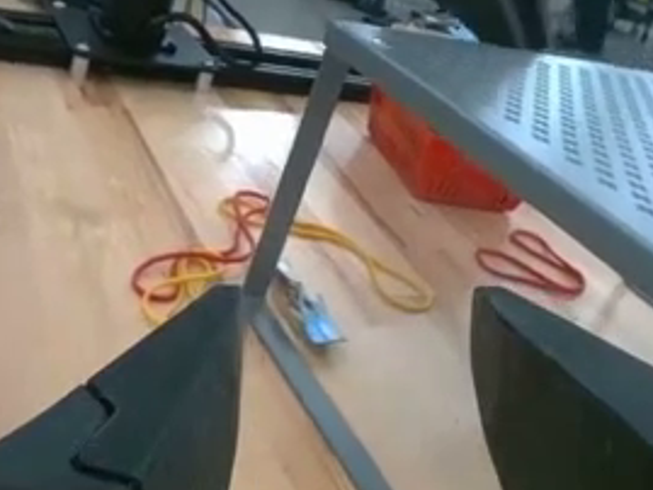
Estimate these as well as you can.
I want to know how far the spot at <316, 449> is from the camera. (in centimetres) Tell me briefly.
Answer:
Its depth is about 34 centimeters.
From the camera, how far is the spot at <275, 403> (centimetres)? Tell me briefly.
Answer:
36 centimeters from the camera.
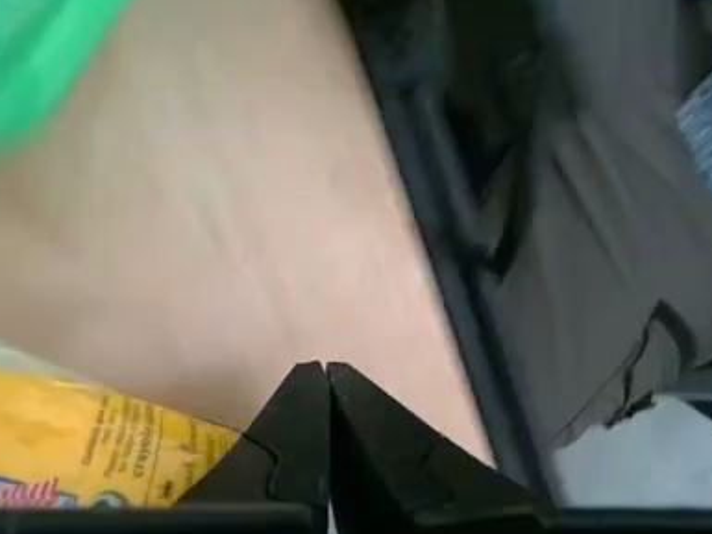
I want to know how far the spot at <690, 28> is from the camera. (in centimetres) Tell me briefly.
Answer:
Its depth is about 55 centimeters.
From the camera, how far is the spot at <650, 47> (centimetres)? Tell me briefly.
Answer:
54 centimeters from the camera.
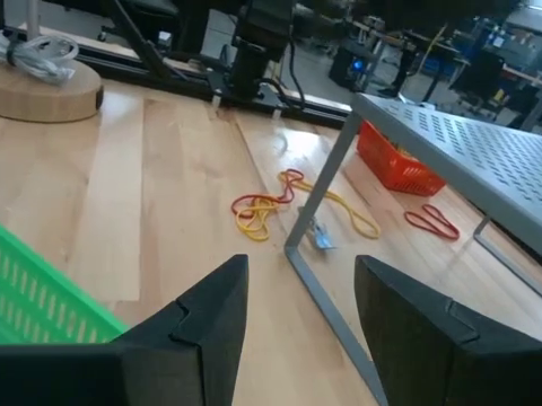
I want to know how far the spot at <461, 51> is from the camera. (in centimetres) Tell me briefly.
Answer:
Its depth is about 393 centimeters.
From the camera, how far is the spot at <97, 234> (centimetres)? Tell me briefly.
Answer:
28 centimeters from the camera.
